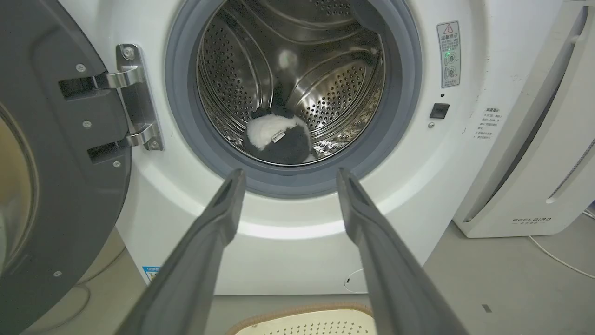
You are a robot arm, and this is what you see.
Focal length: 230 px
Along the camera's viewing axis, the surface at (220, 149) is 0.382 metres out.
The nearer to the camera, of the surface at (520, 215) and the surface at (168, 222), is the surface at (168, 222).
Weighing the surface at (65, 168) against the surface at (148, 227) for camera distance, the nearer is the surface at (65, 168).
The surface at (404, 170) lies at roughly 0.378 metres from the camera.
